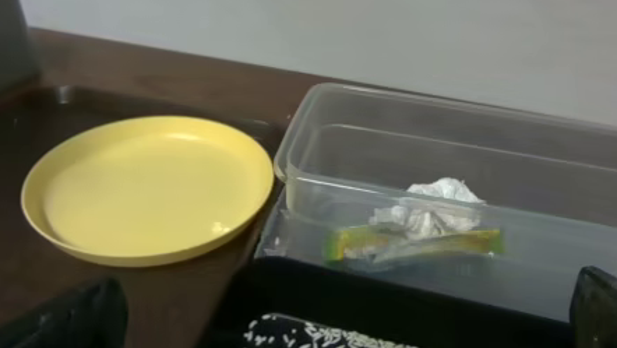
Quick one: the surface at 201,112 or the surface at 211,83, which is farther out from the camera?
The surface at 211,83.
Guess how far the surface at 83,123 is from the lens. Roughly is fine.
46 cm.
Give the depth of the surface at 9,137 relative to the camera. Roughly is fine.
43 cm.
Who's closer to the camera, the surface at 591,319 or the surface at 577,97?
The surface at 591,319.
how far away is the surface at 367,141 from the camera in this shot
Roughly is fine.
35 cm.
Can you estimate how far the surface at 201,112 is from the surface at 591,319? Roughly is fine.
43 cm.
